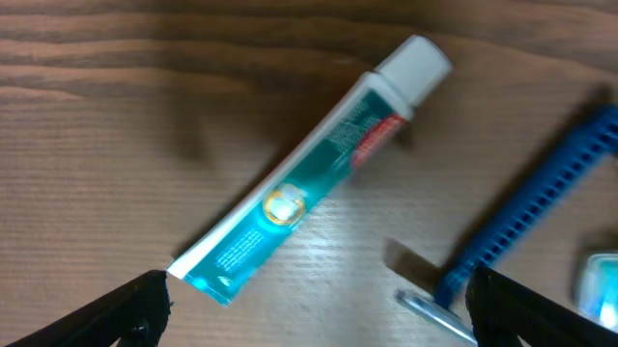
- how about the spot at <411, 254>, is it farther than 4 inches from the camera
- yes
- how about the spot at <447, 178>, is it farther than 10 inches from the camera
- no
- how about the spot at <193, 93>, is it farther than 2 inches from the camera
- yes
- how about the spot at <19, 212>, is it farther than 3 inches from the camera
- yes
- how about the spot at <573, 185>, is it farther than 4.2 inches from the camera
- yes
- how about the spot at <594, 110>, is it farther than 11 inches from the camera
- no
